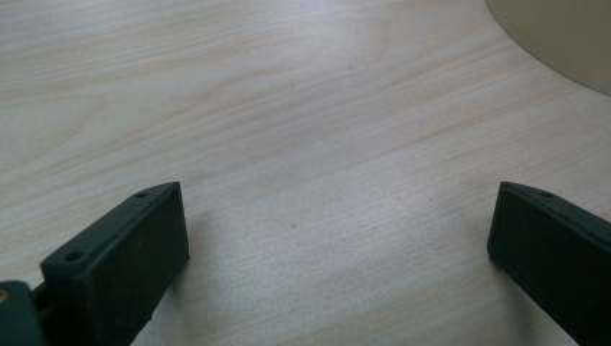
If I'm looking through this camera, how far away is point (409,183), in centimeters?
The depth is 12.8 centimeters.

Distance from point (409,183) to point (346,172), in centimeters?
Around 2.6 centimeters, point to point.

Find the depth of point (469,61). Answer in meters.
The depth is 0.157 meters.

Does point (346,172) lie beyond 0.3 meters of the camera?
nope

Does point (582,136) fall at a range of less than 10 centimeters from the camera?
nope

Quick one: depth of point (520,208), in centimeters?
Close to 8.2 centimeters.

